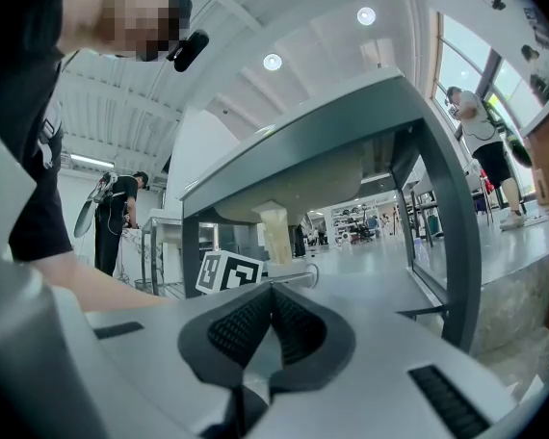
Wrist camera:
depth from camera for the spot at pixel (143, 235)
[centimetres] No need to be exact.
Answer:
108 centimeters.
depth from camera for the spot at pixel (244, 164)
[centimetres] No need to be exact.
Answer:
28 centimeters.
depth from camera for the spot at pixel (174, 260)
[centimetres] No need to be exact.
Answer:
135 centimeters.
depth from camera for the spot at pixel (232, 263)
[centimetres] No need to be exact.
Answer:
20 centimeters.
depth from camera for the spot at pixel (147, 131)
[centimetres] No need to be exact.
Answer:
211 centimeters.
